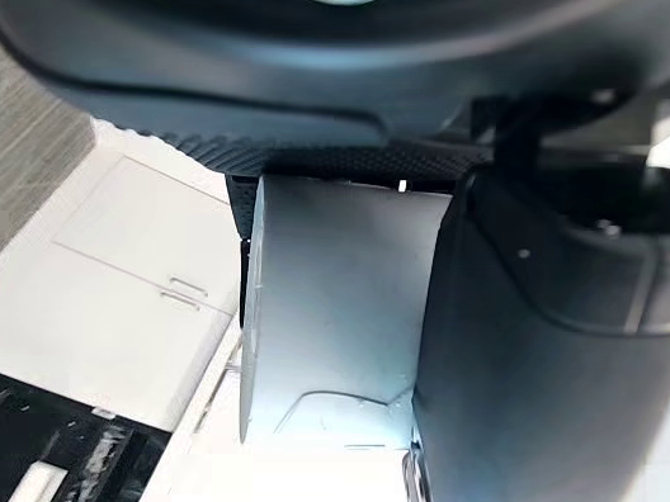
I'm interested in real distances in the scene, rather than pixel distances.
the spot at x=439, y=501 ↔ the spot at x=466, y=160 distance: 2.4 in
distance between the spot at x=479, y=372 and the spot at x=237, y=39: 1.9 in
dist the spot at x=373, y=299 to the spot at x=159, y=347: 52.2 in
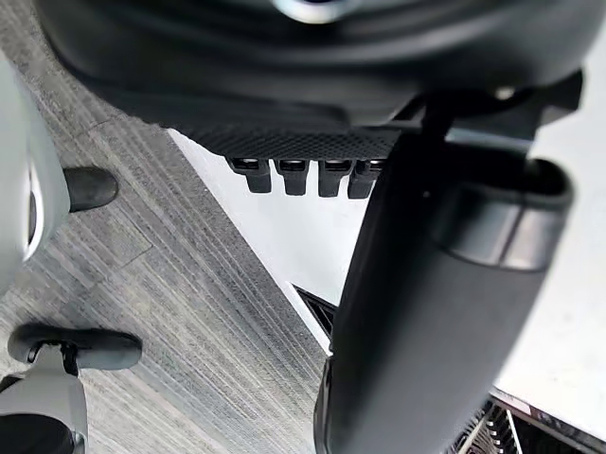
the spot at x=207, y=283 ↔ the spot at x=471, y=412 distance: 23.9 in
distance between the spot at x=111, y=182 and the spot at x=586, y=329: 24.0 in
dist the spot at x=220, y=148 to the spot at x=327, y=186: 2.8 in
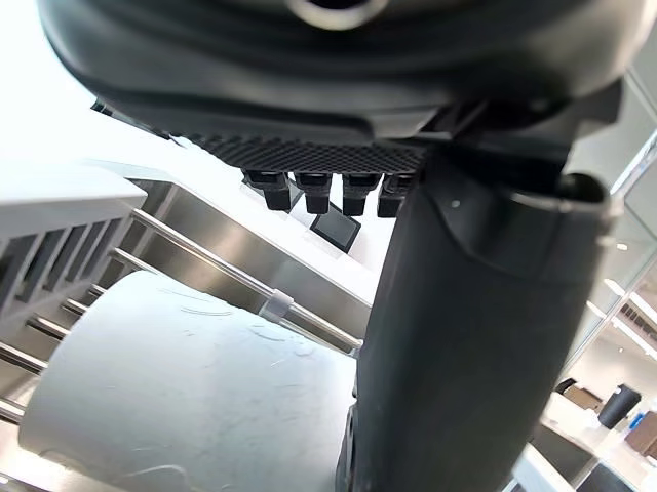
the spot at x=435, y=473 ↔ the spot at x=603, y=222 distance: 2.1 in
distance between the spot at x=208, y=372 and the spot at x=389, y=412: 2.8 in
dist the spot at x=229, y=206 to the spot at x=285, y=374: 10.9 in
